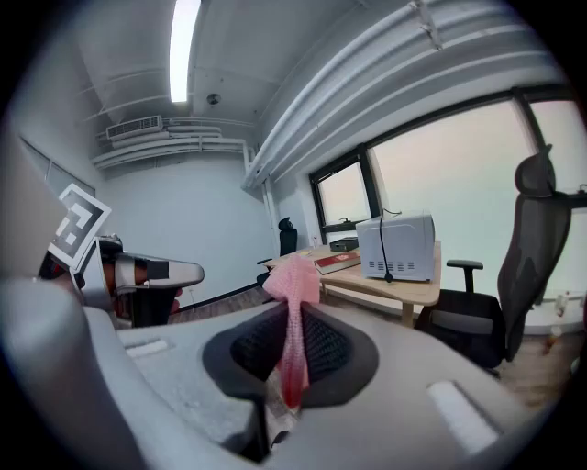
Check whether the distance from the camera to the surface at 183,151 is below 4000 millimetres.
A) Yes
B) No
A)
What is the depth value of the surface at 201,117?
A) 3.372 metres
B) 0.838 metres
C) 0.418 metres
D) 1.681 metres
D)
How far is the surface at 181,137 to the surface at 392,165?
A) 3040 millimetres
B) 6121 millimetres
A)
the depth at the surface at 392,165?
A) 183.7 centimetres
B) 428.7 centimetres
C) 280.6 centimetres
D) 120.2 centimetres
D)
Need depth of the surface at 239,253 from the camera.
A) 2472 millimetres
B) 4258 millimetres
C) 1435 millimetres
A)
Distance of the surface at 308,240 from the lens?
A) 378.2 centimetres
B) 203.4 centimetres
B)
